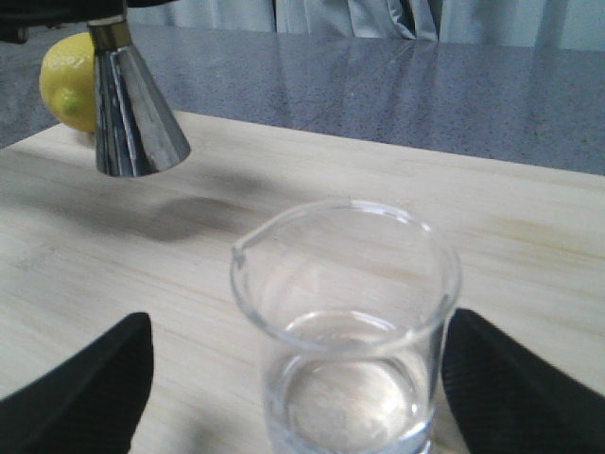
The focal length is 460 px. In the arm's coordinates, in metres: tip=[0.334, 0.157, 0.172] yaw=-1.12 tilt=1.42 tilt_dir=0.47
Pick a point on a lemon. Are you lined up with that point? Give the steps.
Lemon: at (68, 63)
Spot straight below the gripper: (319, 420)
Offset right in the image ≈ -0.137 m
Offset up in the image ≈ 0.206 m
Image right, in the arm's axes = (cos(yaw), sin(yaw)) = (cos(-1.12), sin(-1.12)) = (0.436, -0.900)
Image up, in the arm's axes = (-sin(yaw), cos(yaw)) = (0.900, 0.436)
Move = offset right × image right + offset up × image up = -0.137 × (0.436, -0.900) + 0.206 × (0.900, 0.436) = (0.126, 0.213) m
Target = tip + move = (0.334, 0.157) + (0.126, 0.213) = (0.460, 0.370) m
Distance to move = √(0.126² + 0.213²) = 0.247 m
Lined up (within 0.02 m)? 0.247 ≥ 0.02, so no
